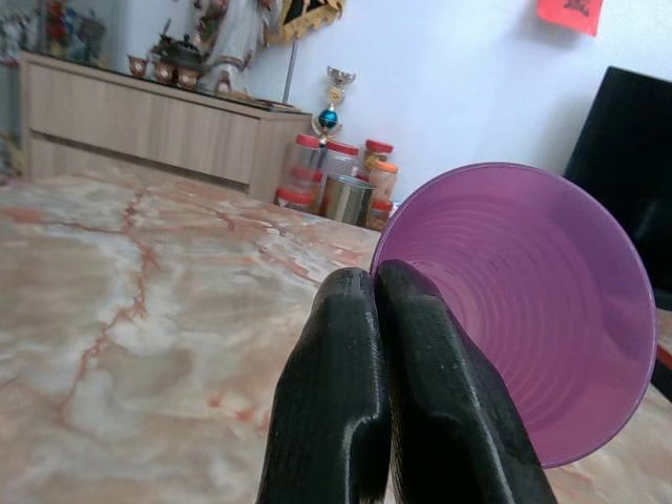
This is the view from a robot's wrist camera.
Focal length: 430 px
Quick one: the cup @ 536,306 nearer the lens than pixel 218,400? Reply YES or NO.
YES
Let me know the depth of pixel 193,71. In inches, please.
40.0 inches
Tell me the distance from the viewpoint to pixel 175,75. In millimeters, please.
1009 millimeters
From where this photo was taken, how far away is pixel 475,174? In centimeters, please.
11.6 centimeters
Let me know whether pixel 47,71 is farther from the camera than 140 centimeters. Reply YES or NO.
NO
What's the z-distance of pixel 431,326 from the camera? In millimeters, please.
68 millimeters
